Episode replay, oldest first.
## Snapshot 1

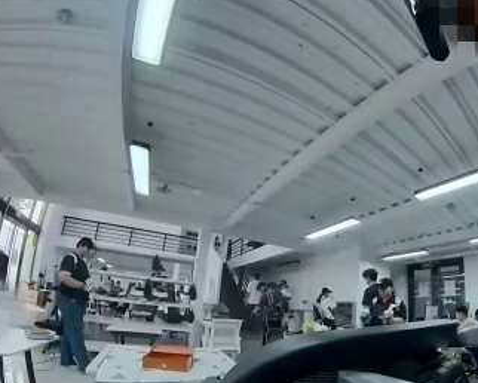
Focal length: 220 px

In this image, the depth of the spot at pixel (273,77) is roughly 1.83 m.
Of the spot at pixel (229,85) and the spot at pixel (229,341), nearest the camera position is the spot at pixel (229,85).
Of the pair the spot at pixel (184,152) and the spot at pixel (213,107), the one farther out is the spot at pixel (184,152).
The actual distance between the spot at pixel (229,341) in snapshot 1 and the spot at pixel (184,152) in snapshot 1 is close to 2.74 m.
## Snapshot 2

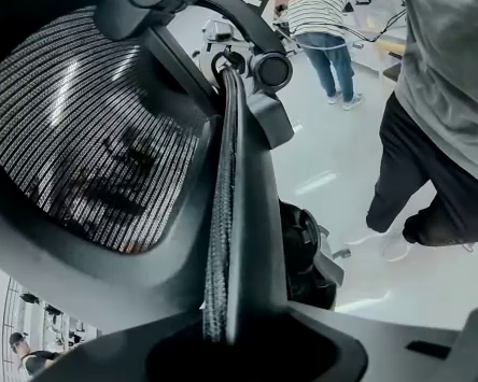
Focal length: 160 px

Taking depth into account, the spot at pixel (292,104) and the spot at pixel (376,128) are 0.91 m apart.
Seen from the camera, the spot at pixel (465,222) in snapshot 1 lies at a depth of 2.99 m.
